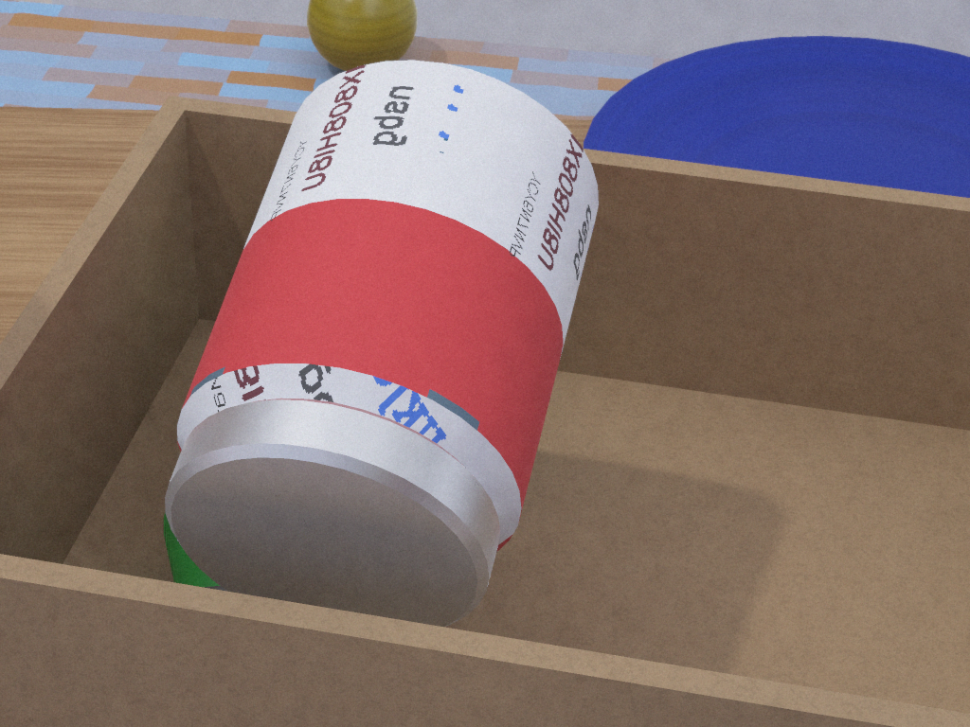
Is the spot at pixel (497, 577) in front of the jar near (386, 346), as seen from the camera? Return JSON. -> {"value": false}
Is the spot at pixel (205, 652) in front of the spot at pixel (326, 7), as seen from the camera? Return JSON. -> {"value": true}
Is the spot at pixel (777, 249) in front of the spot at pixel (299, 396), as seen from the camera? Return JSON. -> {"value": false}
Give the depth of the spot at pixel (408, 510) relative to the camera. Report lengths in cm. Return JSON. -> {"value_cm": 42}
